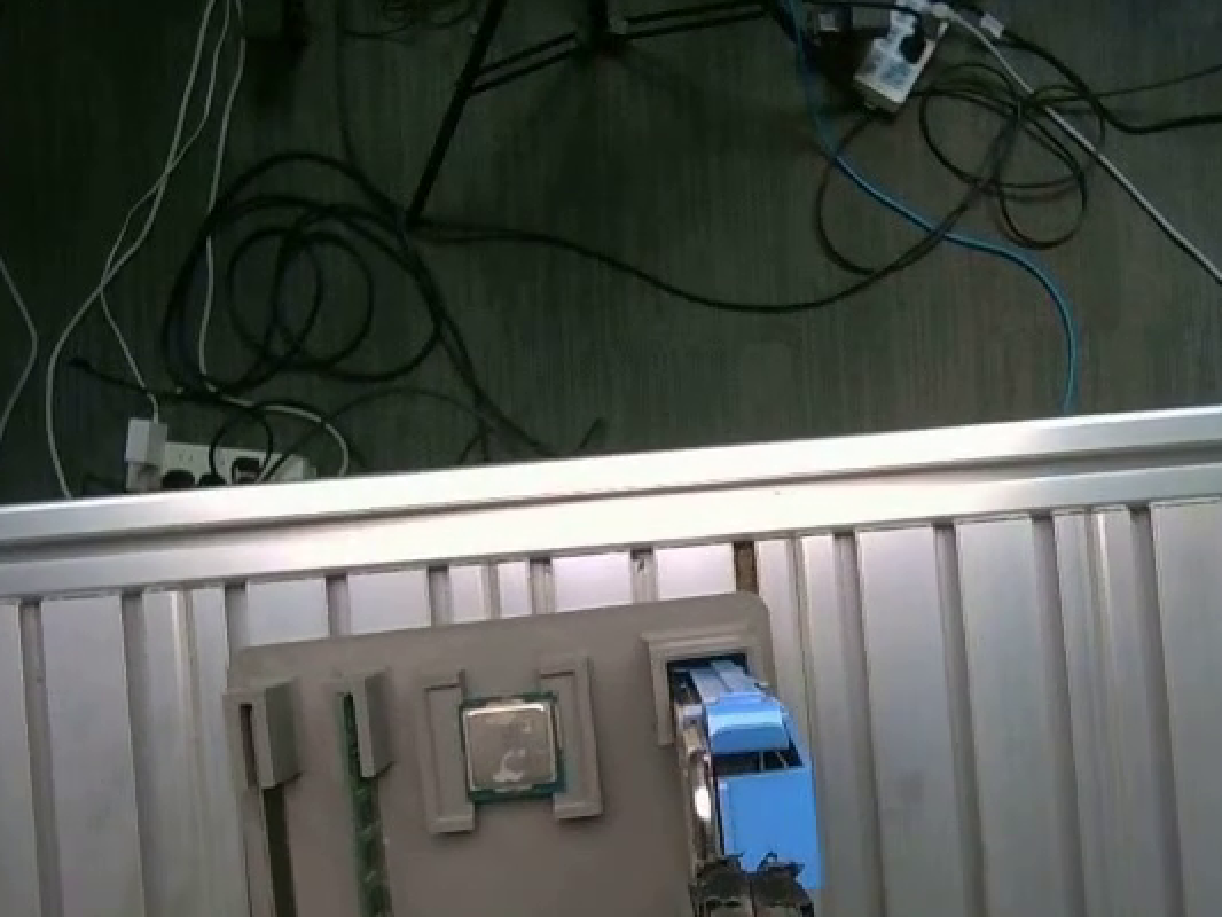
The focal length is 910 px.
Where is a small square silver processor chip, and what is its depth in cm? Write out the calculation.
Location: (510, 734)
Opposite edges: (507, 699), (515, 799)
Size in the image = √((515 − 507)² + (799 − 699)²) = 100 px
True size ≈ 3.7 cm
Depth = focal length × true size / size in the image = 910 × 3.7 / 100 = 33.7 cm
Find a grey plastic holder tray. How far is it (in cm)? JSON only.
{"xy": [498, 890], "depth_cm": 34.1}
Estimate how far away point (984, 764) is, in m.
0.355
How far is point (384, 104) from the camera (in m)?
1.189
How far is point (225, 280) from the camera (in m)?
1.187
